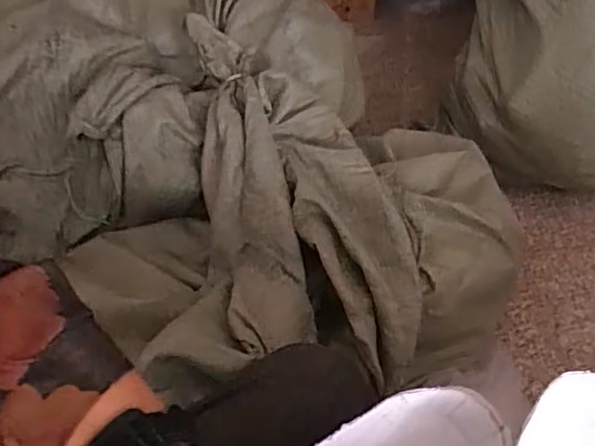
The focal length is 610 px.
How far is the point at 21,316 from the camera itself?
30.7 centimetres

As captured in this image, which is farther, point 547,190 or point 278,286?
point 547,190

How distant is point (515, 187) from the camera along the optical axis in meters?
1.201

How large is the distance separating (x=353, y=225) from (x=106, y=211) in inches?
14.95

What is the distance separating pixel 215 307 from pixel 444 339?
326mm

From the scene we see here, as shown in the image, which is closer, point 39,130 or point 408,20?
point 39,130

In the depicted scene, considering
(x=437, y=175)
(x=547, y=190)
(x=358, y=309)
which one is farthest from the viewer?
(x=547, y=190)

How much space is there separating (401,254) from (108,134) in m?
0.448

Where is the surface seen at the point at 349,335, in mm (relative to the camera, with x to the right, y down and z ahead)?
(75, 150, 815)

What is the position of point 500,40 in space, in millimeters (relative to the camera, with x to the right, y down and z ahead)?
(395, -353, 1117)

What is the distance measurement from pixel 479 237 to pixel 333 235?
0.230m

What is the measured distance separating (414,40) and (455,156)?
0.726 meters

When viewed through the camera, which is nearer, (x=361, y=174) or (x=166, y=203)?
(x=361, y=174)

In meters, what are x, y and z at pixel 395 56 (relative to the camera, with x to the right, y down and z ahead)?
(0.269, -0.445, 1.583)

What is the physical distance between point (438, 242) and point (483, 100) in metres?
0.433

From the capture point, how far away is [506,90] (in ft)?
3.593

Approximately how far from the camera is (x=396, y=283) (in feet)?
2.573

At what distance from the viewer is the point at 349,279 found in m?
0.783

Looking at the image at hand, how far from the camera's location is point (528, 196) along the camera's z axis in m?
1.204

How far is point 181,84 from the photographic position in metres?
0.982

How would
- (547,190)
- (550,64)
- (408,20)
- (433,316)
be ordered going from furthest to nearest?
(408,20)
(547,190)
(550,64)
(433,316)

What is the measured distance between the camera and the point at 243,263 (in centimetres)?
82.5

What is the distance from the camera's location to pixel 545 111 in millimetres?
1057
